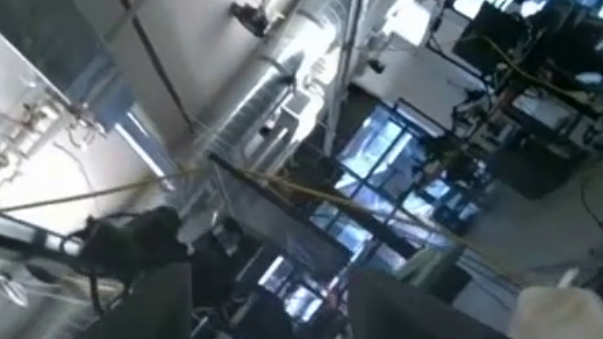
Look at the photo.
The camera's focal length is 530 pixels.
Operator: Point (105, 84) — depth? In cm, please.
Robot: 267.7
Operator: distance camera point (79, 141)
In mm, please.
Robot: 3204
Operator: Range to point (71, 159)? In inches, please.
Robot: 128.8
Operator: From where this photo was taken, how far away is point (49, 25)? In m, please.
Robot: 2.131
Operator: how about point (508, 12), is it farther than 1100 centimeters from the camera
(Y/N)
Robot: N
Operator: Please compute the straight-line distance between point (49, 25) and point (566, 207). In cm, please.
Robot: 392.7
